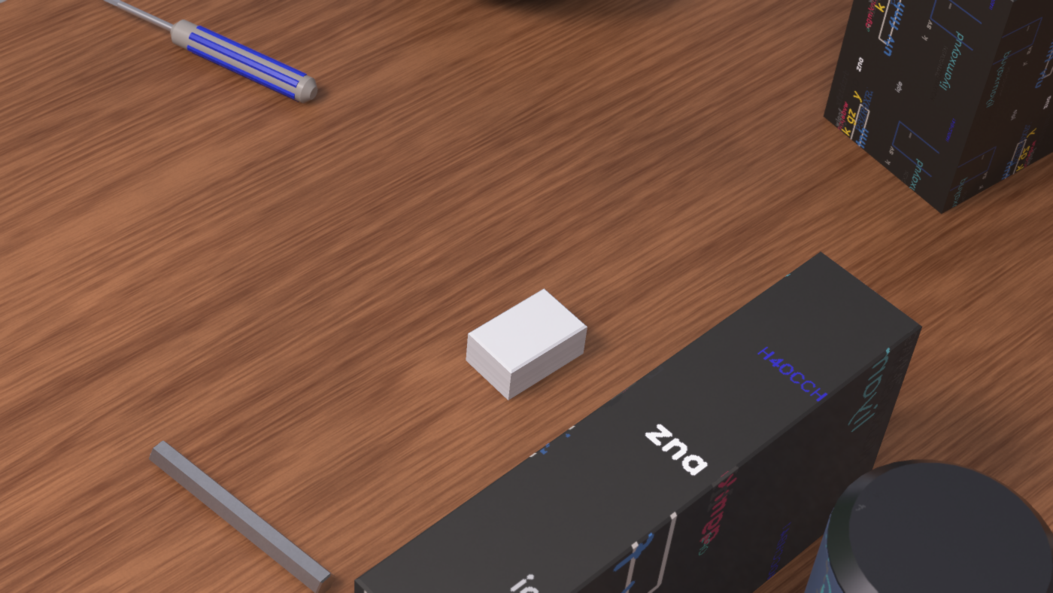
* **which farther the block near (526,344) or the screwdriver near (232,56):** screwdriver
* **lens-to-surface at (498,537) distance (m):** 0.459
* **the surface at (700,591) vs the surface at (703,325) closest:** surface at (700,591)
